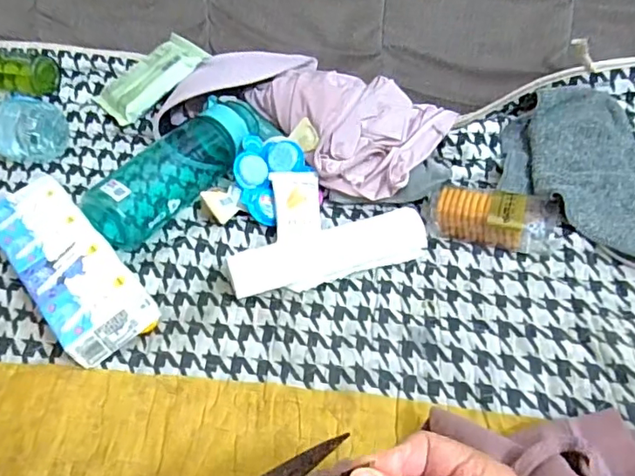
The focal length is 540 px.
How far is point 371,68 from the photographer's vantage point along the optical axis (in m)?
0.700

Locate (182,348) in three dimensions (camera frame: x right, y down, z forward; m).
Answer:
(-0.114, 0.094, 0.459)

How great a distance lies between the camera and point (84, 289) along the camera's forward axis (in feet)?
1.467

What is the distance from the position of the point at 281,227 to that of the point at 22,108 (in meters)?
0.324

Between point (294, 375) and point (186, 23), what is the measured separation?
1.647ft

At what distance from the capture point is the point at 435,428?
38.3cm

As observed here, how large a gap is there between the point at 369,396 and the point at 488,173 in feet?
0.986

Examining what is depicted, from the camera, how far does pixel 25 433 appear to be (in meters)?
0.398

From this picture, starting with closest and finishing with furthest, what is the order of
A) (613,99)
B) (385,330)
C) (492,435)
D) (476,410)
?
1. (492,435)
2. (476,410)
3. (385,330)
4. (613,99)

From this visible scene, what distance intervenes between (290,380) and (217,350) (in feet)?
0.224

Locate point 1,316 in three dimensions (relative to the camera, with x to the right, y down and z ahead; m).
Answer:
(-0.276, 0.068, 0.476)

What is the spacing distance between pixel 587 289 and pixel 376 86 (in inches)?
12.52

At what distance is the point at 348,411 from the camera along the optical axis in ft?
1.380

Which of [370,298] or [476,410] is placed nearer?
[476,410]

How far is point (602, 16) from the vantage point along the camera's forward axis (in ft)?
2.102

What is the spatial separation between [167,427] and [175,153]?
31.4cm

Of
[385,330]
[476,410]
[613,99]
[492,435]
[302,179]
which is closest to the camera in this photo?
[492,435]

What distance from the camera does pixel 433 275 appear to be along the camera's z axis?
20.56 inches

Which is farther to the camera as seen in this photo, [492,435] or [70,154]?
[70,154]

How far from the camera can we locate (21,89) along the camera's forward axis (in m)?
0.697

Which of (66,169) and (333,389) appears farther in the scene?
(66,169)

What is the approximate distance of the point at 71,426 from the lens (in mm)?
403

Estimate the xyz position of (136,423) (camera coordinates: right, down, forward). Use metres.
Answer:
(-0.135, 0.139, 0.407)
